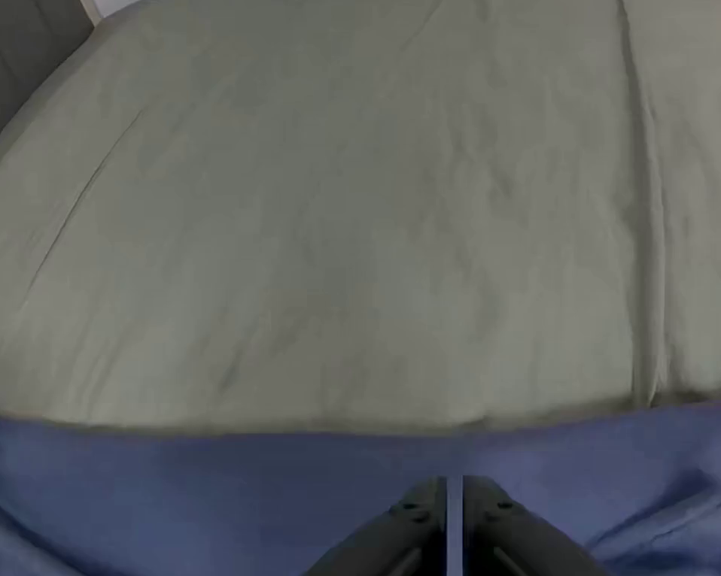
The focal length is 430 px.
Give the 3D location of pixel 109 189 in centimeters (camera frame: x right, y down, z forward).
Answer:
(-24.0, -9.2, 36.0)

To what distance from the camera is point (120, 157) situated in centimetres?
38.6

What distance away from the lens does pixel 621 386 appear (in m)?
0.173

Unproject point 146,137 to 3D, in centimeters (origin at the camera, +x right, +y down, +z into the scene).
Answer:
(-22.2, -15.1, 39.1)

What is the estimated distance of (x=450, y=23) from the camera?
382 mm

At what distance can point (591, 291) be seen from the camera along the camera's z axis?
0.202 metres

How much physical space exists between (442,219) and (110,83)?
0.574 m

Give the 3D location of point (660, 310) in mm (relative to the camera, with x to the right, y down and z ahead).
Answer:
(156, 11, 185)

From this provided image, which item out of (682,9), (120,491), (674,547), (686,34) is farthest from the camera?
(682,9)

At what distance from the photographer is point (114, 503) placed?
0.205 metres

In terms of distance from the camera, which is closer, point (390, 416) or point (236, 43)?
point (390, 416)

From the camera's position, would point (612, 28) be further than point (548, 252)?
Yes

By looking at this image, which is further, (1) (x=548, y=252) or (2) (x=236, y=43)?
(2) (x=236, y=43)

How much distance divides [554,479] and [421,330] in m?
0.098

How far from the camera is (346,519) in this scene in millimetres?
173

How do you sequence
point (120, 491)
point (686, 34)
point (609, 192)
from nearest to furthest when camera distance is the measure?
point (120, 491) → point (609, 192) → point (686, 34)

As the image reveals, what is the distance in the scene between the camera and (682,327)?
0.177 m

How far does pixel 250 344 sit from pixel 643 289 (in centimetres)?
21.8

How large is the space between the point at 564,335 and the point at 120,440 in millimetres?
258

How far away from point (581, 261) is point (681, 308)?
0.063 metres

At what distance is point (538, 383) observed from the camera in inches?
7.29

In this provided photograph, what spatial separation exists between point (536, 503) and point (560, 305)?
101mm

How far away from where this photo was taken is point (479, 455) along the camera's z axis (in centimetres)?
17.2
